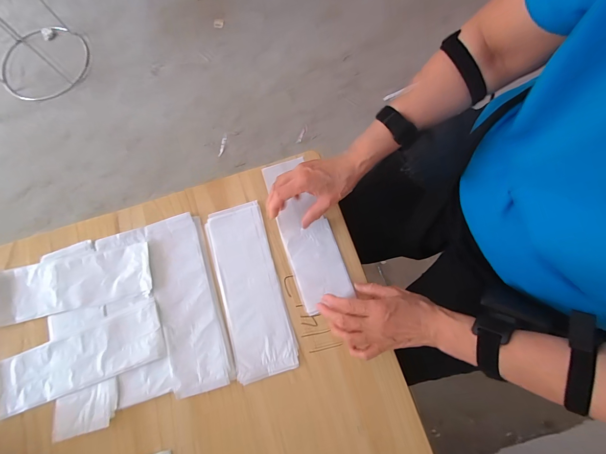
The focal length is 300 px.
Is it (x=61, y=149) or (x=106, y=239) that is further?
(x=61, y=149)

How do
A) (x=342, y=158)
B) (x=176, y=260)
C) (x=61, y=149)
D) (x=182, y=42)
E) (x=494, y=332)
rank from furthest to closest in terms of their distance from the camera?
(x=182, y=42), (x=61, y=149), (x=176, y=260), (x=342, y=158), (x=494, y=332)

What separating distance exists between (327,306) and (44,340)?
419 millimetres

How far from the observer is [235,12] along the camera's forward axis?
3.712 ft

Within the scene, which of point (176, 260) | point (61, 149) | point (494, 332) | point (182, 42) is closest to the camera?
point (494, 332)

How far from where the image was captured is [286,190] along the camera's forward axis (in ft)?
1.327

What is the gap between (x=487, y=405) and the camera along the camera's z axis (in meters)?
0.794

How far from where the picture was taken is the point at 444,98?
0.345 metres

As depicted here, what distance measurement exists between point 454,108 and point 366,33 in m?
0.963

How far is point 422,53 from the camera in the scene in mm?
1072

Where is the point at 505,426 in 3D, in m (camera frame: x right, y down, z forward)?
(0.537, 0.530, 0.788)

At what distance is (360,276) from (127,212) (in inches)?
15.31

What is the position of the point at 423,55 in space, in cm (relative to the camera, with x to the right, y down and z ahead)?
(43.4, -61.7, 107.0)

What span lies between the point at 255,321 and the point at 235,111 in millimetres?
847

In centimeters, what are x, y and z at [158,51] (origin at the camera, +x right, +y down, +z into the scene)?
(-54.6, -66.5, 112.4)

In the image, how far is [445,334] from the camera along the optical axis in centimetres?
34.8

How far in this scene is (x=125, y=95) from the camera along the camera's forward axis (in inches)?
42.30

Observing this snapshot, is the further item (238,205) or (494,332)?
(238,205)

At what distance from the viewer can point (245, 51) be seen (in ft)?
3.622

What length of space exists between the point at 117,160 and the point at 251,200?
2.527 feet

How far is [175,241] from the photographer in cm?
47.0

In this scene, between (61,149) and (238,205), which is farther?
(61,149)

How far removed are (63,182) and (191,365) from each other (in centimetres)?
92.8
